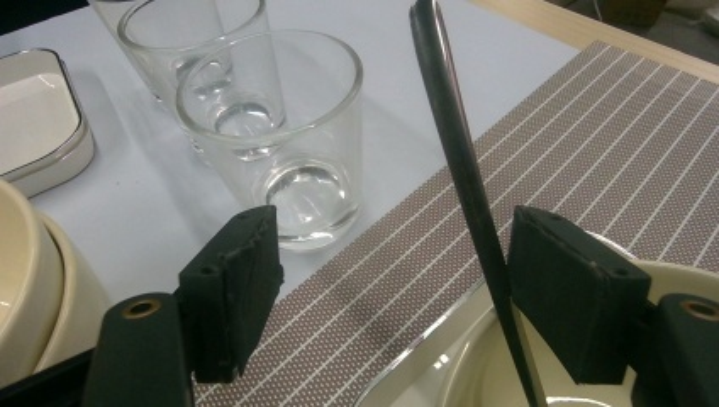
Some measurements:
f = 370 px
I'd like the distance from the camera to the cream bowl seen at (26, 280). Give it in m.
0.100 m
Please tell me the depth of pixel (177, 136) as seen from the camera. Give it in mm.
256 mm
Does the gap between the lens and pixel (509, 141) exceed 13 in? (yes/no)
no
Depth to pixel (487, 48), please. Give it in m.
0.296 m
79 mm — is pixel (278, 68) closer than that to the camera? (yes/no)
no
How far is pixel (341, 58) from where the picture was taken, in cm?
15.5 cm
